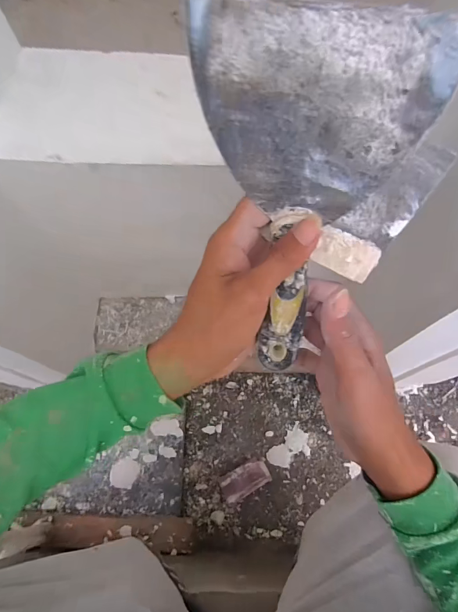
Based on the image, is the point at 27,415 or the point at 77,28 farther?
the point at 77,28

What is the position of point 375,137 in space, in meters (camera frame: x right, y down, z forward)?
(0.083, -0.094, 0.193)

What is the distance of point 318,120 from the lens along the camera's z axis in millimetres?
195

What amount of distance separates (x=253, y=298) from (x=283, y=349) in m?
0.060

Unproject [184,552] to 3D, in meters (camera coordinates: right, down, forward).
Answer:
(-0.102, 0.571, 0.731)

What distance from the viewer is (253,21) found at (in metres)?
0.184

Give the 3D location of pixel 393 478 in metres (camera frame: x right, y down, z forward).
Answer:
(0.113, 0.119, 0.212)

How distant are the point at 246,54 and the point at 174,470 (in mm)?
853

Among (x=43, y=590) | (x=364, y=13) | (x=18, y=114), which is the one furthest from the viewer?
(x=18, y=114)

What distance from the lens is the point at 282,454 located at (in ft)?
2.827

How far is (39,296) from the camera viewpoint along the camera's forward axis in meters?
0.489

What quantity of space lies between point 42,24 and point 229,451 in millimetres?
1370

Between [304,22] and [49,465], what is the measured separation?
30.0 cm

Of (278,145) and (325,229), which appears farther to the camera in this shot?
(325,229)

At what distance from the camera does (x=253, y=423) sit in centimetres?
89.4

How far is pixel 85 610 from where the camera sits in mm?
278

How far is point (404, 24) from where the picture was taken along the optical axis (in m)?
0.173

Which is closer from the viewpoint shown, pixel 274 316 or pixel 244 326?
pixel 244 326

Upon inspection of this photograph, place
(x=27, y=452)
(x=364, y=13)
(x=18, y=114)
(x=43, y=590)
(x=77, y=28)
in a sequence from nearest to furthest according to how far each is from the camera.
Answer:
(x=364, y=13), (x=27, y=452), (x=43, y=590), (x=18, y=114), (x=77, y=28)

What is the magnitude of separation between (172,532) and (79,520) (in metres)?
0.235

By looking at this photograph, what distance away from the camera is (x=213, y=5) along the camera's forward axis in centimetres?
18.3

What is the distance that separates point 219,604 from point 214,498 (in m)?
0.331

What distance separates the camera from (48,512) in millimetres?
804
